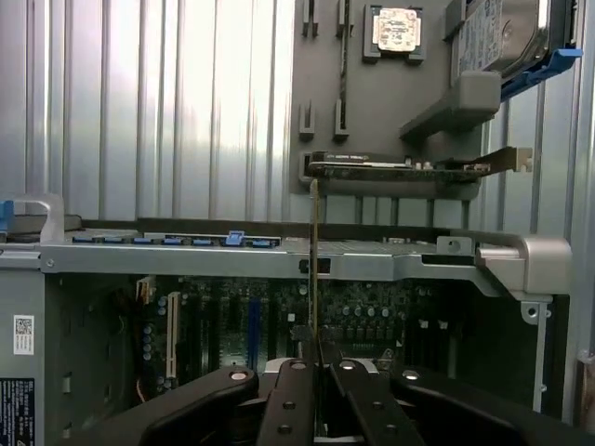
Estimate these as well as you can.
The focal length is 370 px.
Point column 393, row 101 sits 38.9 cm from the camera.
Point column 189, row 45 sits 39.0 cm from the camera.
Point column 559, row 364 sits 39.7 cm from the camera.
Point column 309, row 120 sits 37.7 cm from the camera.
Point column 336, row 75 sits 38.6 cm from the camera.
Point column 228, row 321 sits 38.4 cm from the camera.
Point column 413, row 286 lies at roughly 38.7 cm from the camera.
The segment joining point column 189, row 45 and point column 559, row 364 has a length of 53.2 cm.
